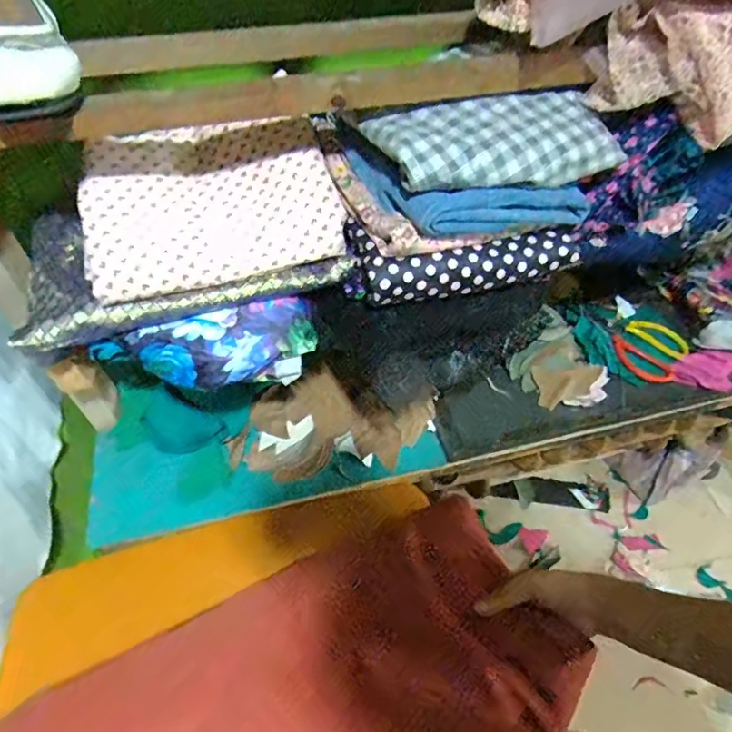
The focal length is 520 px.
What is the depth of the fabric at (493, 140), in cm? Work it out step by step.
Edges: (382, 152), (611, 134)
Real size ≈ 21.8 cm
Size in pixels = √((611 - 382)² + (152 - 134)²) = 230 px
Distance from the camera = focal length × real size / size in pixels = 520 × 21.8 / 230 = 49.3 cm
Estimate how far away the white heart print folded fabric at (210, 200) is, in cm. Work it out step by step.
Edges: (82, 231), (340, 195)
Real size ≈ 27.1 cm
Size in pixels = √((340 - 82)² + (231 - 195)²) = 260 px
Distance from the camera = focal length × real size / size in pixels = 520 × 27.1 / 260 = 54.2 cm
